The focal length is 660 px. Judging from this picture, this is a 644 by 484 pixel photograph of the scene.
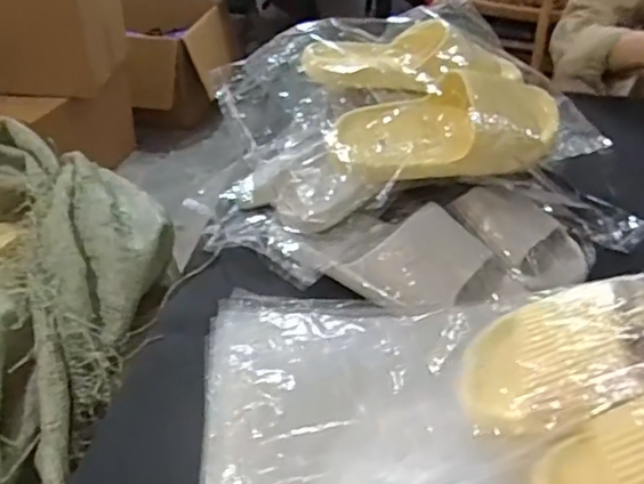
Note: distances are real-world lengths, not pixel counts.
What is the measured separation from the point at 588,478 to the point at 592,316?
108 millimetres

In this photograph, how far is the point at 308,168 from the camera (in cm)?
70.8

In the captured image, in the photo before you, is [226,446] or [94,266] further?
[94,266]

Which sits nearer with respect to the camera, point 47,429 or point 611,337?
point 611,337

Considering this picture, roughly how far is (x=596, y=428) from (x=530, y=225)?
1.003 feet

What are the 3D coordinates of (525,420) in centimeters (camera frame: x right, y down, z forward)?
(14.4, 12.6, 46.6)

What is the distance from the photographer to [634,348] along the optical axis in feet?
1.42

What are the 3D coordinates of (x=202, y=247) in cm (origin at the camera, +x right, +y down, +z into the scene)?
(-13.4, 0.6, 74.2)

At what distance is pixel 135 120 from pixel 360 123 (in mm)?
2199

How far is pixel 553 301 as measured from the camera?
1.652 feet

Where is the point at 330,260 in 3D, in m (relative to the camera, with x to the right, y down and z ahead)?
(0.009, 0.020, 0.690)

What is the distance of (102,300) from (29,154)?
0.26 meters

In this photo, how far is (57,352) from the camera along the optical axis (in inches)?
22.89

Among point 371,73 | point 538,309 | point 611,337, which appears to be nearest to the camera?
point 611,337

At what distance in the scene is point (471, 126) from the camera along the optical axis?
654 mm

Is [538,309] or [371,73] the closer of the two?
[538,309]

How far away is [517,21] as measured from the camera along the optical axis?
263.4 centimetres

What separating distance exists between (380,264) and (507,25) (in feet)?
7.64

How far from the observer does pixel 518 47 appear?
8.956 ft

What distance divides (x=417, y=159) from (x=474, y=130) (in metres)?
0.06

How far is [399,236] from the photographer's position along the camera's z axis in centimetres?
65.1

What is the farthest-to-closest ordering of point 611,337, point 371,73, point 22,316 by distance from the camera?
point 371,73 → point 22,316 → point 611,337

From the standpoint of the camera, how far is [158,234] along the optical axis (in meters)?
0.71
